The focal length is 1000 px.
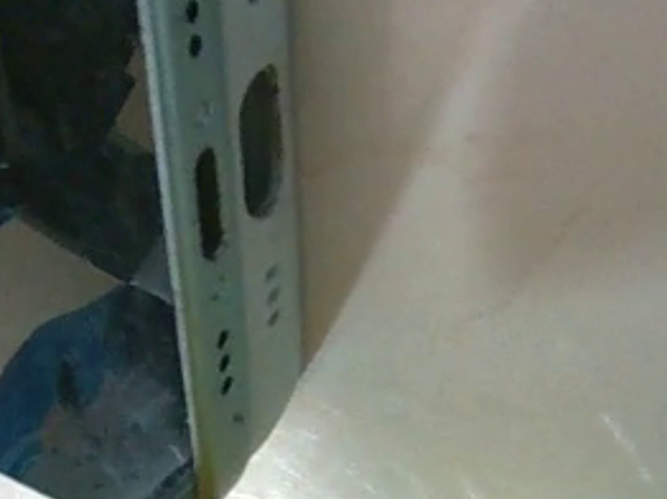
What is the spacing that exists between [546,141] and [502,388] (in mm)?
23

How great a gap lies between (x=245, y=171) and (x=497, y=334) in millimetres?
24

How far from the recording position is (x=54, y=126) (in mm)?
67

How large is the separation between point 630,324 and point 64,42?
45 millimetres

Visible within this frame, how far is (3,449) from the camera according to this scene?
9.1 cm

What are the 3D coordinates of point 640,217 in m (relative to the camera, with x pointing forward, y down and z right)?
(0.070, -0.002, 0.021)

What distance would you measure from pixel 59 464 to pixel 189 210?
34 millimetres

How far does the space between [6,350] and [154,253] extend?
23mm

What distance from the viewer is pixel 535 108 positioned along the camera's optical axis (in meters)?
0.069

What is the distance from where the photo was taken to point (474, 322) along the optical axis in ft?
0.265

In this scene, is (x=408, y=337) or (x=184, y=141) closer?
(x=184, y=141)

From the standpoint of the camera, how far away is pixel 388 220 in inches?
3.12

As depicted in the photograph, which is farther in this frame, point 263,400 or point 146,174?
point 263,400

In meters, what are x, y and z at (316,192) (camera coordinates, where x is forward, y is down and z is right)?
(0.081, -0.005, -0.001)

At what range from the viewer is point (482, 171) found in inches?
2.89

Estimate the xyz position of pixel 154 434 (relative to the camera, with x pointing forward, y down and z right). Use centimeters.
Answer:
(7.8, 1.4, -1.4)

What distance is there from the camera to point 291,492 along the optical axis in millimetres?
103

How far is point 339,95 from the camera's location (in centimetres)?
7.5

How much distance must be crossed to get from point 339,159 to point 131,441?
28mm

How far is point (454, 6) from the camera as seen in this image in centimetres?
6.8
